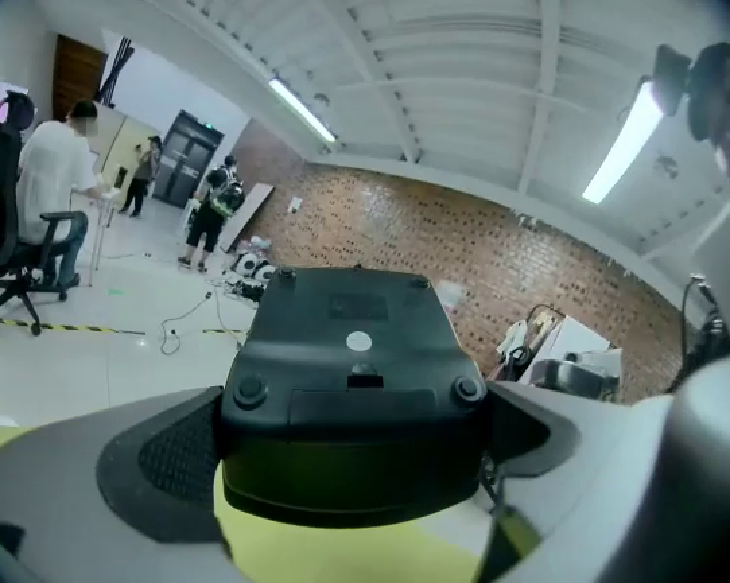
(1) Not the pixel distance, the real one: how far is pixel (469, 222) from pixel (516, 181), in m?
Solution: 0.79 metres.
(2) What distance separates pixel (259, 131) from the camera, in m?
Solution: 4.99 metres.
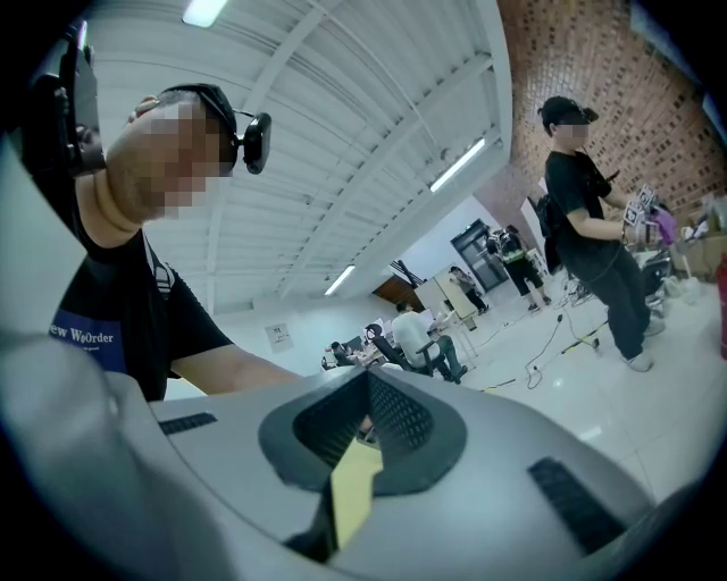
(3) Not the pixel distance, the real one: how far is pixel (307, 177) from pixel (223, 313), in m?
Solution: 3.15 metres.
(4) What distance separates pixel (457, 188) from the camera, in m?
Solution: 3.01 metres.
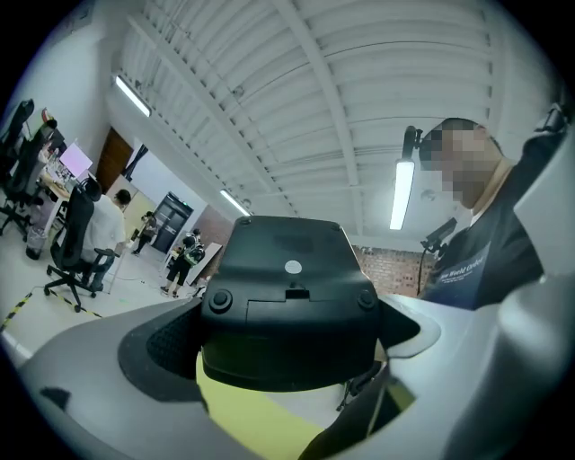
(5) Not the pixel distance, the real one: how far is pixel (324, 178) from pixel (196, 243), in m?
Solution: 2.80 metres.
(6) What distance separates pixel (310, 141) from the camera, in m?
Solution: 1.59 metres.
